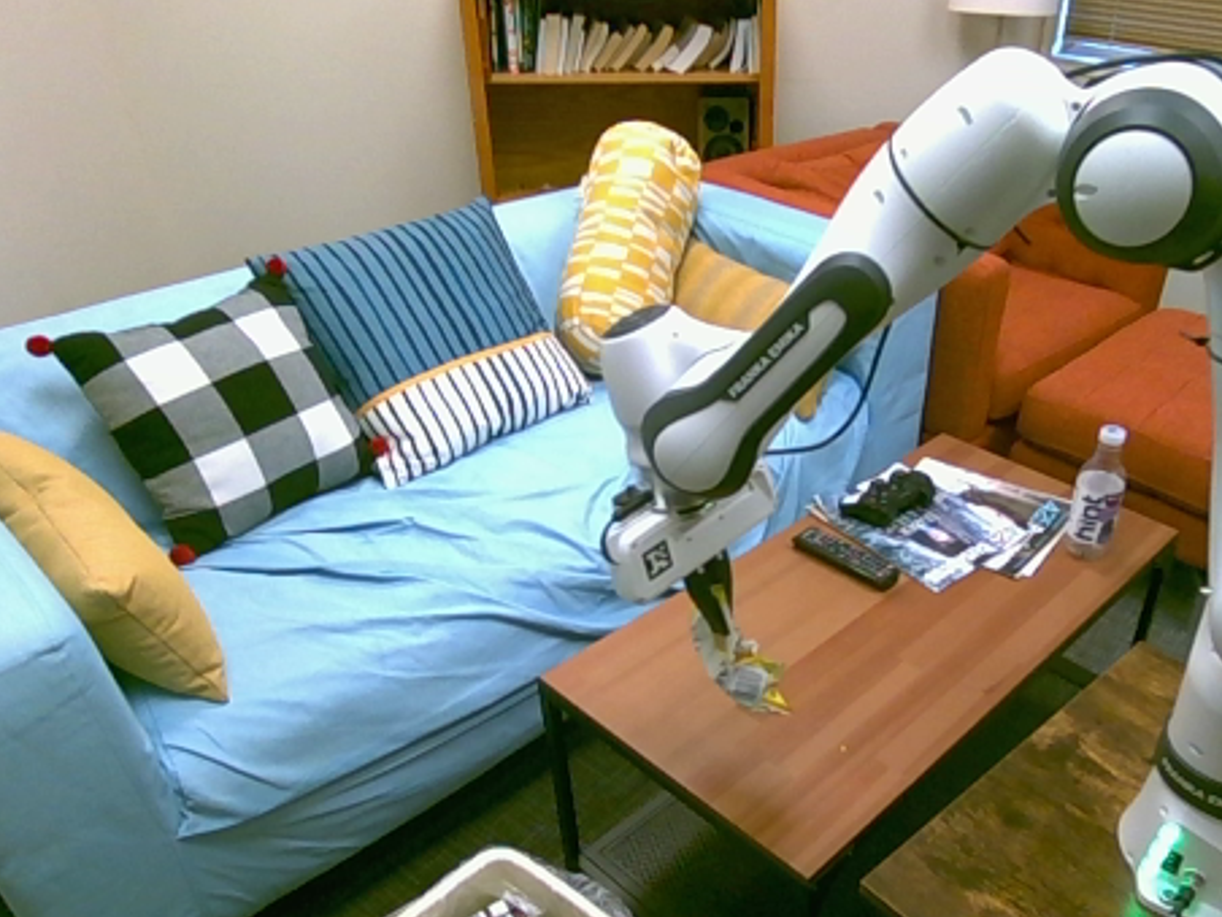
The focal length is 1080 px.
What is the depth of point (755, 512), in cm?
110.8
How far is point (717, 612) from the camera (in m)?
1.114
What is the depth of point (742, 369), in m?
0.828
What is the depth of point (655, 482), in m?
1.002
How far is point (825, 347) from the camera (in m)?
0.805
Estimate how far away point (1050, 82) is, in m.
0.714
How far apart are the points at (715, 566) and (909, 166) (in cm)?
46.8
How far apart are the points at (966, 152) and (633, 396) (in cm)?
36.2
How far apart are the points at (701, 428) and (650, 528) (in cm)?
18.4
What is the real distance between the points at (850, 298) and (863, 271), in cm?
2.1
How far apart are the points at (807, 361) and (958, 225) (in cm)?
14.5
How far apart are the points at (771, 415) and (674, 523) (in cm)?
22.7
